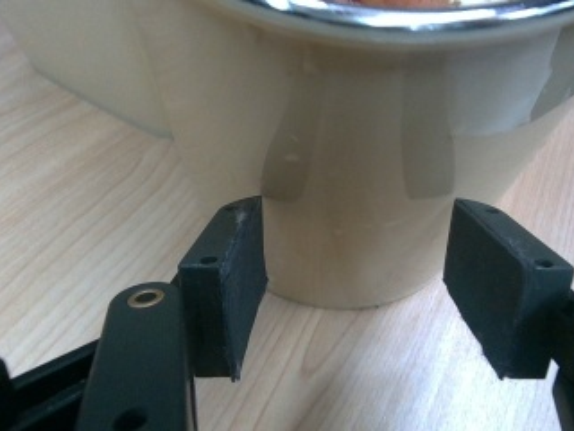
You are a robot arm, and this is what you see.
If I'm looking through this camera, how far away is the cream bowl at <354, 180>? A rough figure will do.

10 centimeters

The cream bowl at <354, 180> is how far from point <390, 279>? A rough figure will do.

6 centimeters

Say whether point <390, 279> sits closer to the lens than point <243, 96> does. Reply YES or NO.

NO

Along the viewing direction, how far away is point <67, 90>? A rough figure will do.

24 centimeters

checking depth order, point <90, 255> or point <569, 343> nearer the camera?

Point <569, 343>

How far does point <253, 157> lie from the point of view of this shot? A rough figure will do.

9 centimeters

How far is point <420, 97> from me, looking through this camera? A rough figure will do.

8 centimeters

